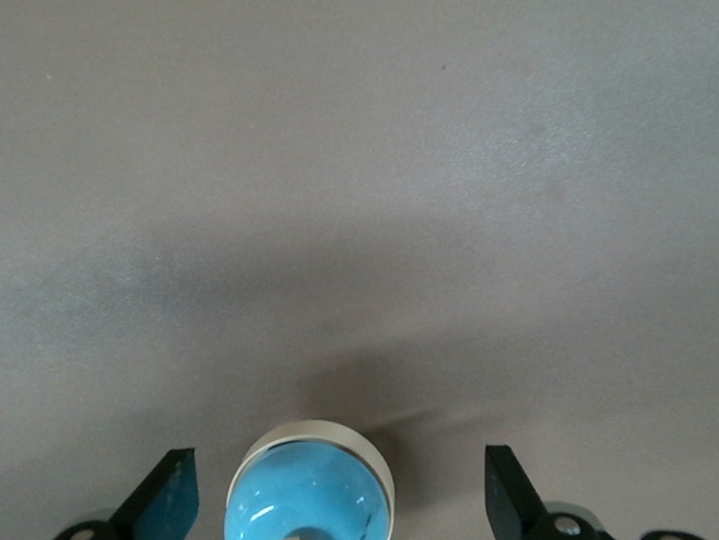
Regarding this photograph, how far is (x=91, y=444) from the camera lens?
0.201 meters

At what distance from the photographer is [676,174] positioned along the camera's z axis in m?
0.175

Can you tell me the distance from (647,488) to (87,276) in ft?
0.772

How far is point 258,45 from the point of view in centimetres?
18.0

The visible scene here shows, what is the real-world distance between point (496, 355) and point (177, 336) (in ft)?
0.408

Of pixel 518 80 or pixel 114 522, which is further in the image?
pixel 518 80

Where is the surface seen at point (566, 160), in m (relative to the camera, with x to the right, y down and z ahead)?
(0.076, -0.040, 0.177)

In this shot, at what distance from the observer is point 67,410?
0.200 m

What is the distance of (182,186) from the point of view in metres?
0.187

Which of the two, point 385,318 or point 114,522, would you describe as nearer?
point 114,522

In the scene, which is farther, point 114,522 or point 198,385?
point 198,385

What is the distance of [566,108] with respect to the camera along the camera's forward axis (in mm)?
175

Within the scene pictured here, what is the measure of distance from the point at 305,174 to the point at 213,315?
65mm

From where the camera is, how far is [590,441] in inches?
7.36

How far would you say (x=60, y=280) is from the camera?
0.194 metres

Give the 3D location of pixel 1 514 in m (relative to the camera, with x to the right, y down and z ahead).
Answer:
(-0.150, 0.102, 0.206)

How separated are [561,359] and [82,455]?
0.644 feet
